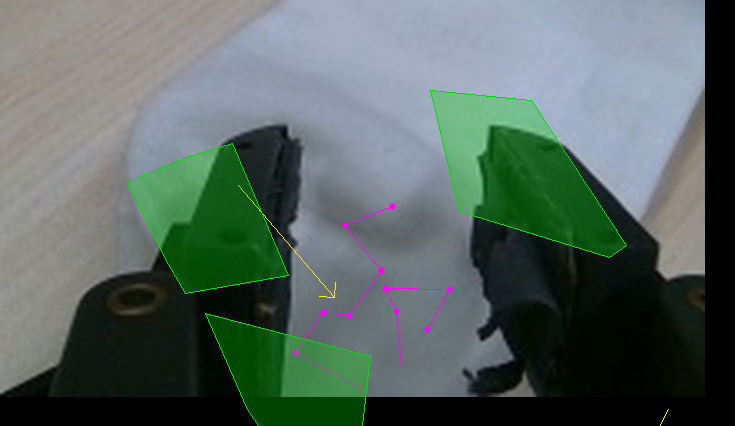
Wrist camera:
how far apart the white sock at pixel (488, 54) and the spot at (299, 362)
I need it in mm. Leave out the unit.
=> 83
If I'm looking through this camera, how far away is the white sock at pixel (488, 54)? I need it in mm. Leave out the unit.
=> 156
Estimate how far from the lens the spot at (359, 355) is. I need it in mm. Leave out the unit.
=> 107
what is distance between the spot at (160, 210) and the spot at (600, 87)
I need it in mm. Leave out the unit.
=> 99
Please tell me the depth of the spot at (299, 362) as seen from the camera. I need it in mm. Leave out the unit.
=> 105
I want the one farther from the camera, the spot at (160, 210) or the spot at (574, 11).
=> spot at (574, 11)
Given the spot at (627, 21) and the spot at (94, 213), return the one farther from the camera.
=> spot at (627, 21)
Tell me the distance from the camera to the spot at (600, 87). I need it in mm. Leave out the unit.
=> 156
